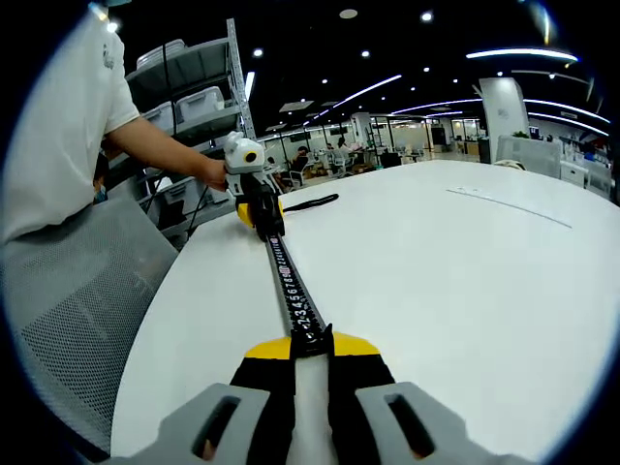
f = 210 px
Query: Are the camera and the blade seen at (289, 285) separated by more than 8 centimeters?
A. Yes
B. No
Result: A
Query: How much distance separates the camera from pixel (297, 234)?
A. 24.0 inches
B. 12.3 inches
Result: B
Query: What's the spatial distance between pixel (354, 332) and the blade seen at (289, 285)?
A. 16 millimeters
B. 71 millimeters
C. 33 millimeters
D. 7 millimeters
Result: B
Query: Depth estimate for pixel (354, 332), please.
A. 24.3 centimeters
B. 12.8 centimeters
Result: B
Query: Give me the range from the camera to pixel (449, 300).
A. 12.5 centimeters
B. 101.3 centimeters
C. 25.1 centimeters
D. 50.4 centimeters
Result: A
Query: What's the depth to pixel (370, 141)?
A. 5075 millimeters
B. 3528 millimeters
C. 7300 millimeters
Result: A
